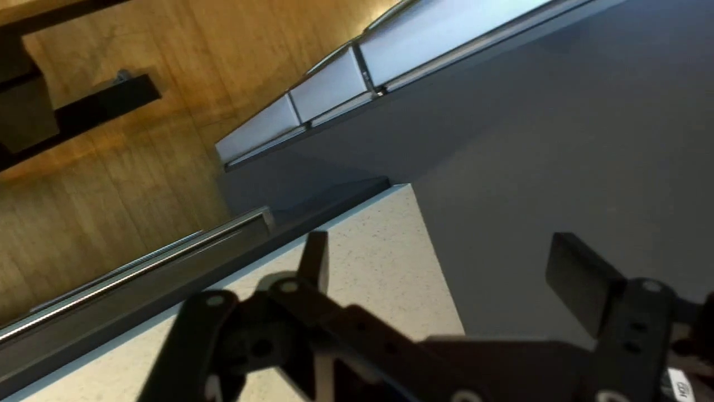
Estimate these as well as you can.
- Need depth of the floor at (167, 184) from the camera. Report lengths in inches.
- About 49.0in
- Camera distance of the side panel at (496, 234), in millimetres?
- About 477mm
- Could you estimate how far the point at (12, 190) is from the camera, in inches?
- About 41.4in
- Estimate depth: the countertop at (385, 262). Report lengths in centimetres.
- About 53.4cm
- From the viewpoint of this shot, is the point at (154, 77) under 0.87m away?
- No
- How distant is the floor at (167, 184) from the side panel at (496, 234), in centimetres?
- About 107.2cm
